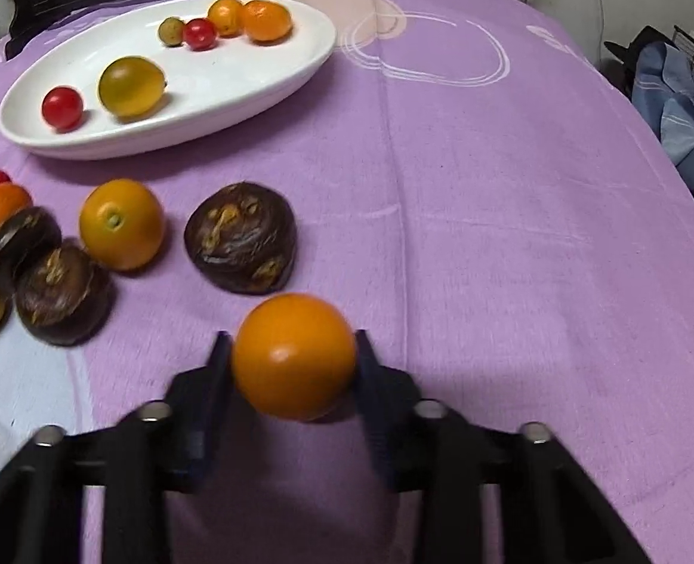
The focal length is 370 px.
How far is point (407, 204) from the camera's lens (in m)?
0.168

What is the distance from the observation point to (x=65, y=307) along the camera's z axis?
0.341 feet

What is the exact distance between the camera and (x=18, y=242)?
9.9cm

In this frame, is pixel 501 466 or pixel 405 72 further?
pixel 405 72

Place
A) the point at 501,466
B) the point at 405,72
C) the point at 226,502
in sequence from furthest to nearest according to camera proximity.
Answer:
the point at 405,72 > the point at 226,502 > the point at 501,466

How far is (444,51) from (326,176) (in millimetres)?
184

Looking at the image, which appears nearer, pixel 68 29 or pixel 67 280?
pixel 67 280

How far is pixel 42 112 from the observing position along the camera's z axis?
0.153m

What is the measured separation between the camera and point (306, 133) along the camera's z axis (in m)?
0.193

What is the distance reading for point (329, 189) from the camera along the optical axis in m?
0.171

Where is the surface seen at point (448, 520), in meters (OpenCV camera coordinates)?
(0.019, 0.042, 0.053)

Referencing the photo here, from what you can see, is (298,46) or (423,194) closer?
(423,194)

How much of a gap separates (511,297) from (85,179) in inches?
8.77

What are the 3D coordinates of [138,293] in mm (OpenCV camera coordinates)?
(-84, 6, 132)

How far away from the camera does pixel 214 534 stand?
0.091m

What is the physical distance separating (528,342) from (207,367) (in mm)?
117

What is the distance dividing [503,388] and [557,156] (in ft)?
0.511

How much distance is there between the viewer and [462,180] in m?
0.177

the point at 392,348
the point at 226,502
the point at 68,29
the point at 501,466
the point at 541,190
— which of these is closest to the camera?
the point at 501,466

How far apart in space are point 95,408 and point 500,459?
5.12 inches

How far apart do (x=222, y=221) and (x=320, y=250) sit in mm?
43

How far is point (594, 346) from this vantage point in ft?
0.433

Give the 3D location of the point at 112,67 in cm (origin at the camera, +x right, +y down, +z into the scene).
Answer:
(-13.2, -12.3, 15.3)
